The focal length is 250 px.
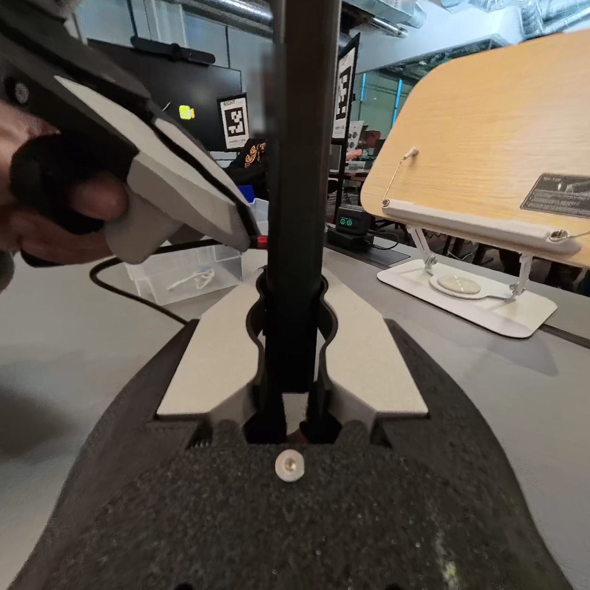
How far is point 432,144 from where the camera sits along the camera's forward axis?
35.2 cm

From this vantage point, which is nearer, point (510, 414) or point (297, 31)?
point (297, 31)

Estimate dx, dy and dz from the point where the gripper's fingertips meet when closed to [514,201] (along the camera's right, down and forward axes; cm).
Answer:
(24.2, -8.7, 11.9)

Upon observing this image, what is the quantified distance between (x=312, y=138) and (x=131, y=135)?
7.2 centimetres

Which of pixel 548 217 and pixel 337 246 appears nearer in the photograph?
pixel 548 217

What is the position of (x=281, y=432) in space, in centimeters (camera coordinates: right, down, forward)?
(-0.6, 6.8, 12.3)

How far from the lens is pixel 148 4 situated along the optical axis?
339.9cm

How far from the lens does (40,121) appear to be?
117 mm

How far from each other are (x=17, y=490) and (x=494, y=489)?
0.263 m

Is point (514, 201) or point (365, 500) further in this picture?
point (514, 201)

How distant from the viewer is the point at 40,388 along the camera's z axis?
231 mm

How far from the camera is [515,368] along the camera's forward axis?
0.858ft

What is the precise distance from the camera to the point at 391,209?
0.354m

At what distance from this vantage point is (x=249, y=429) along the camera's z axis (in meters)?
0.126

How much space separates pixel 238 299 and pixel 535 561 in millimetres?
100

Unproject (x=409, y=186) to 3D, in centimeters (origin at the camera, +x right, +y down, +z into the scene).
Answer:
(16.8, -16.0, 36.3)

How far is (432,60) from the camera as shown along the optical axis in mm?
4699

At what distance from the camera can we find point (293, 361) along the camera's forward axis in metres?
0.115

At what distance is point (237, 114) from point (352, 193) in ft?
8.938

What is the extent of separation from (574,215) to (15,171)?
403 mm

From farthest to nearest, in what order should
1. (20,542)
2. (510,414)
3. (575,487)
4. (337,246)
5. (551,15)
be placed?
(551,15)
(337,246)
(510,414)
(575,487)
(20,542)

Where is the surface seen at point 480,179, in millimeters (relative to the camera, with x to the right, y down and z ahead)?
(225, -140, 300)

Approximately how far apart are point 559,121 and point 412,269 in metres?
0.262

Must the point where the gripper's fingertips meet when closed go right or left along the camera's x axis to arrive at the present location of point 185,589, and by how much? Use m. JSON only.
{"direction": "left", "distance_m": 0.016}

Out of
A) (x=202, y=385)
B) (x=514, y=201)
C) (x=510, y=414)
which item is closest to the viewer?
(x=202, y=385)

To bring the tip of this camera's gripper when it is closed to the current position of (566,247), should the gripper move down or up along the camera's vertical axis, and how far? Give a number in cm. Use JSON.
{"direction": "up", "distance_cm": 2.9}

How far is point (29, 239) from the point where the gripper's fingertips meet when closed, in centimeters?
15.2
